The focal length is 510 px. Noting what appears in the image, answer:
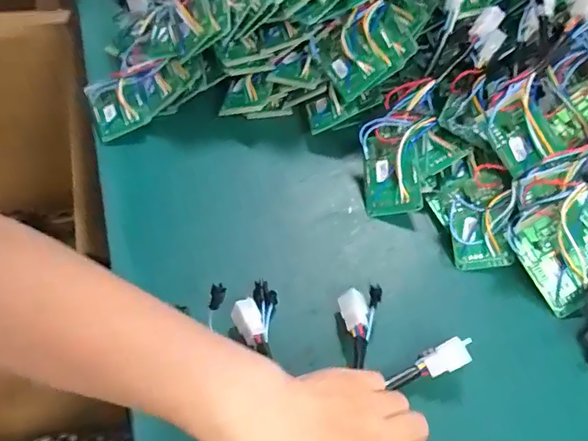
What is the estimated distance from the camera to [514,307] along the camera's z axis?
0.40 m

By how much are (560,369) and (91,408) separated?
43.5 centimetres

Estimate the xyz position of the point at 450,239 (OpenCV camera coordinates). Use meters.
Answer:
(0.133, 0.016, 0.426)

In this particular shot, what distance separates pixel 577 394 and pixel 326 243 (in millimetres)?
225

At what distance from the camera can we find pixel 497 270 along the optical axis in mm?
416

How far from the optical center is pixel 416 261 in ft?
1.39

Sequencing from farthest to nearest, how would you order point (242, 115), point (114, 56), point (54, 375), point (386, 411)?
1. point (114, 56)
2. point (242, 115)
3. point (386, 411)
4. point (54, 375)

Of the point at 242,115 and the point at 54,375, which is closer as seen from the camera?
the point at 54,375

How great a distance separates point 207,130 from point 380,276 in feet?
0.77

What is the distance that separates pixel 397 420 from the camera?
288mm

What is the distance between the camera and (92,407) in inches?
20.46

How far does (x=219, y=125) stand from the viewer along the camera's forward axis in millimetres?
525

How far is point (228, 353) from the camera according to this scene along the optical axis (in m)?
0.25

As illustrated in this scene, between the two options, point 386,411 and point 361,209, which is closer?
point 386,411

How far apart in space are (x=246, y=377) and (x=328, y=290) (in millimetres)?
170

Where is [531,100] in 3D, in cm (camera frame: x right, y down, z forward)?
(20.5, -10.3, 42.7)

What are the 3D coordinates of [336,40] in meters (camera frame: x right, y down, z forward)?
(0.042, -0.179, 0.505)

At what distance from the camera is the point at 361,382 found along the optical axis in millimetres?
290

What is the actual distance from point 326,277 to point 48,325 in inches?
8.79

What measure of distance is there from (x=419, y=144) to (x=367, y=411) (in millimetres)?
265

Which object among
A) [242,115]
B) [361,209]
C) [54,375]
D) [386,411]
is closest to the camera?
[54,375]

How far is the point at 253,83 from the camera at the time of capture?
1.684 feet

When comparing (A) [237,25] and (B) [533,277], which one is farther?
(A) [237,25]
